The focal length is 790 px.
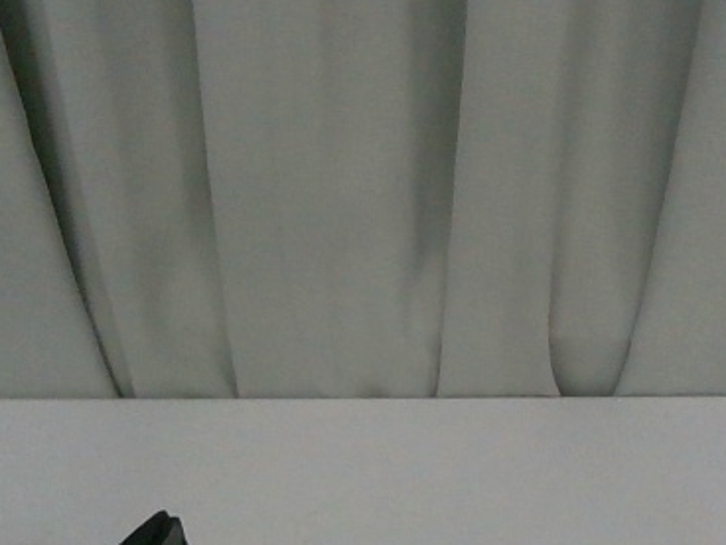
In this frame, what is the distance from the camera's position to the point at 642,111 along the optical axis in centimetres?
45.3

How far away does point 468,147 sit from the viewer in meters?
0.442

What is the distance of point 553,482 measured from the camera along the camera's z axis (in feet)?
1.587

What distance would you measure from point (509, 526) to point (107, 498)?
9.78 inches

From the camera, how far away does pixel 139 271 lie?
514mm

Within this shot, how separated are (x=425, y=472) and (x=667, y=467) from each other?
159mm

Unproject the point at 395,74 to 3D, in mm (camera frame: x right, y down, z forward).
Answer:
(18, -107, 437)

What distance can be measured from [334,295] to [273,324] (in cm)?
4.8

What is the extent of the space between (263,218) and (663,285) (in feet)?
0.836

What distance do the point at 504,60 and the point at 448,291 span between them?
0.151 meters

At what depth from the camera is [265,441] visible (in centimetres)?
53.2

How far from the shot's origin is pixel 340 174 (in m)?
0.464

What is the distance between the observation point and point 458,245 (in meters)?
0.480

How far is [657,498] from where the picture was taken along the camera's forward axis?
46.7 centimetres

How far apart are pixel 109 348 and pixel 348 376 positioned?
0.170 meters

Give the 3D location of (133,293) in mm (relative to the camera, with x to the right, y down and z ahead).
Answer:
(-149, 14, 521)

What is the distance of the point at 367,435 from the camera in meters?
0.533

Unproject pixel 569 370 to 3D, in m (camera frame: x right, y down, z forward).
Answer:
(0.147, 0.070, 0.551)
